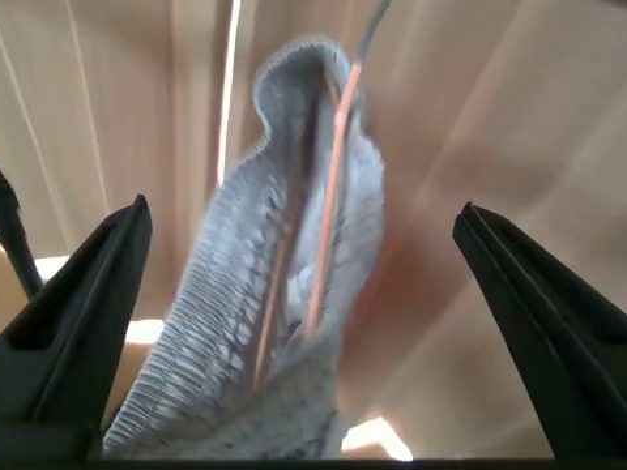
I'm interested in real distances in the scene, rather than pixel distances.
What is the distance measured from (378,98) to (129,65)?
24.8 centimetres

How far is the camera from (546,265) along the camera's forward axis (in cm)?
13.0

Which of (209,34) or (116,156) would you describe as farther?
(116,156)

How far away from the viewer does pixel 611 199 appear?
0.409 metres

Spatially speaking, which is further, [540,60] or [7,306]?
[7,306]

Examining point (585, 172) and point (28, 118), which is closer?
point (585, 172)

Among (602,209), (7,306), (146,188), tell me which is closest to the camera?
(602,209)

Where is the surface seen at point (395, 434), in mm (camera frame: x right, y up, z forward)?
(178, -437, 937)

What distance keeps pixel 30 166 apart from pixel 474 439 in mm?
931

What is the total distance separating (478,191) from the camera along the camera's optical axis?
443 millimetres

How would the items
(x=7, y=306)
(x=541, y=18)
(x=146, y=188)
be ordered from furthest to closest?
(x=7, y=306) → (x=146, y=188) → (x=541, y=18)

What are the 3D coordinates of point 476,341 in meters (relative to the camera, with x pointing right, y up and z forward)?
(0.230, -0.151, 0.618)

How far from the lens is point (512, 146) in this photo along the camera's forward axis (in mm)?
399

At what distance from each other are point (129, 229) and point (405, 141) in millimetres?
330

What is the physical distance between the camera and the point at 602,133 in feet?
1.212

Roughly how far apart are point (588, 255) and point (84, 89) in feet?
1.865

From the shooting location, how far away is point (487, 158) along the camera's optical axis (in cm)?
41.4

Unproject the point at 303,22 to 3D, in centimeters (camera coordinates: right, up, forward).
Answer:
(-0.8, 18.1, 35.7)

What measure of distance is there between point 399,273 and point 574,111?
27.8 cm

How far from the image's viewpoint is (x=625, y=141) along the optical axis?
369 millimetres

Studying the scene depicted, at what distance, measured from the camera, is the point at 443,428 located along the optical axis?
84.2 centimetres

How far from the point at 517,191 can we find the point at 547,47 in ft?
0.466

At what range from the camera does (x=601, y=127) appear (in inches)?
14.39
